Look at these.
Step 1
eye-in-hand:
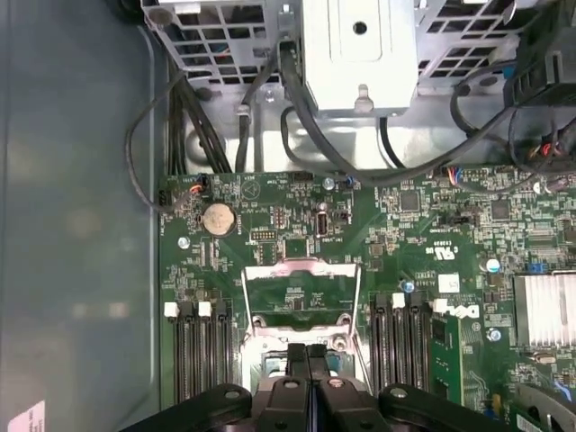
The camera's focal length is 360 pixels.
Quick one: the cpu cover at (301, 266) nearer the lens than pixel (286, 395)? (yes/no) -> No.
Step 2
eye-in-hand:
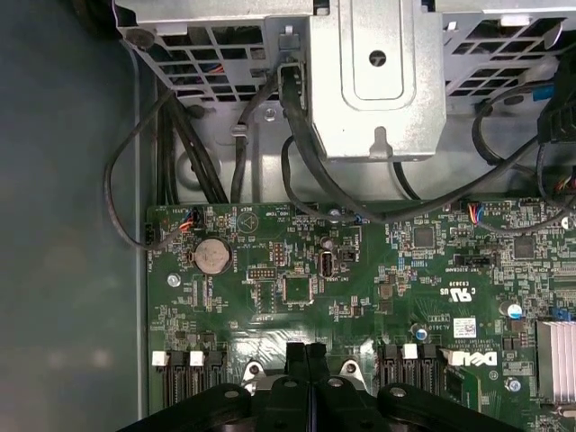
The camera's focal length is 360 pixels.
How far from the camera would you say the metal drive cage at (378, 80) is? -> 13 cm.
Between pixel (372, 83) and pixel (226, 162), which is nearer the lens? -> Pixel (372, 83).
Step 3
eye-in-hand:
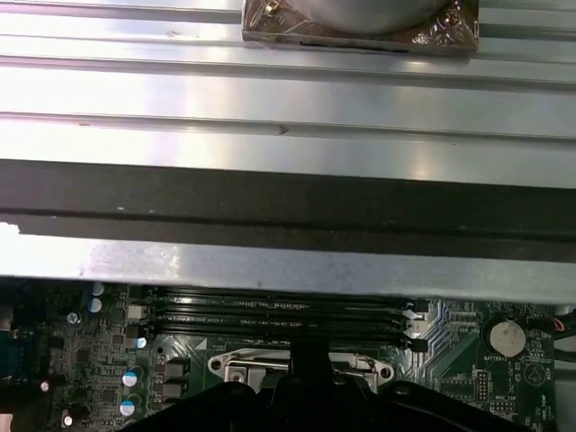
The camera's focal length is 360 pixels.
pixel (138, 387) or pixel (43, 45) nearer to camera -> Pixel (138, 387).
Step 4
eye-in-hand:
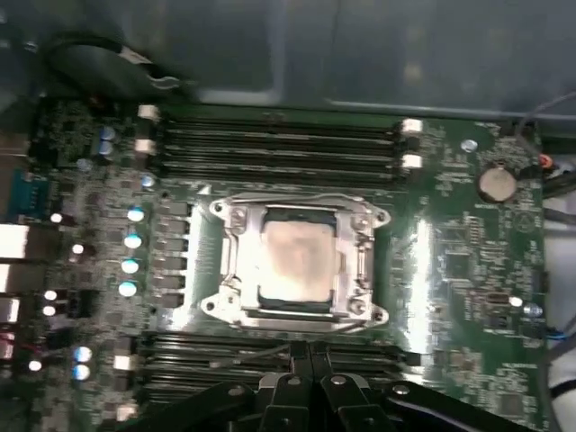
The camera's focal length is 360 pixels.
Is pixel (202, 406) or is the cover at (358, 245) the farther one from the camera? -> The cover at (358, 245).
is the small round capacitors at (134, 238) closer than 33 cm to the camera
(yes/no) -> Yes.
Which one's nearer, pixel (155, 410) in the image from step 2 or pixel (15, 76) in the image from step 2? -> Pixel (15, 76) in the image from step 2.
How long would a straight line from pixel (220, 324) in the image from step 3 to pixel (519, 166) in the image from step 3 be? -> 22 cm.
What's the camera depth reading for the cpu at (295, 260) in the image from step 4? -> 20 cm.
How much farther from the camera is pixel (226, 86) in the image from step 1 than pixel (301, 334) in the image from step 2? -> 4 cm.
